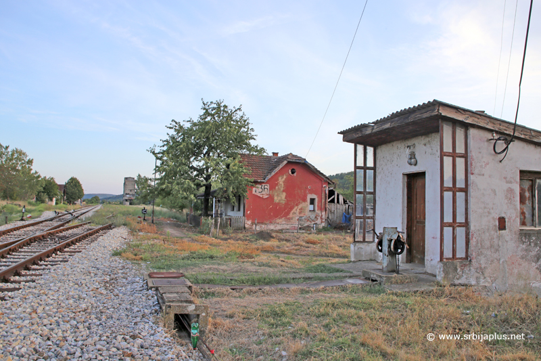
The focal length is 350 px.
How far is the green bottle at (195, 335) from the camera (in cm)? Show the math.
Endpoints: (194, 322), (194, 348)
True span ≈ 32.3 cm
Span in pixels = 348 - 322 = 26 px
Distance = focal length · true span / span in pixels = 350 · 32.3 / 26 = 434.8 cm
